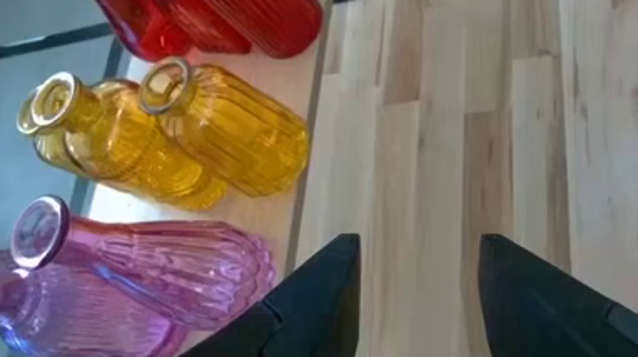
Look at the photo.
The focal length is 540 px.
1. When handing tools across in bottom-to-top image order, which of the pink vase @ column 64, row 317 or the yellow vase @ column 237, row 132 passes over first?
(A) the pink vase
(B) the yellow vase
(A)
2. In the picture, if the yellow vase @ column 237, row 132 slid a little to the right, would the sideways gap between the yellow vase @ column 237, row 132 and the pink vase @ column 64, row 317 widen?
(A) no
(B) yes
(B)
3. If a line-scan sensor read this frame column by column starting from the right edge, which would it capture first, the pink vase @ column 64, row 317 or the yellow vase @ column 237, row 132?
(A) the pink vase
(B) the yellow vase
(B)
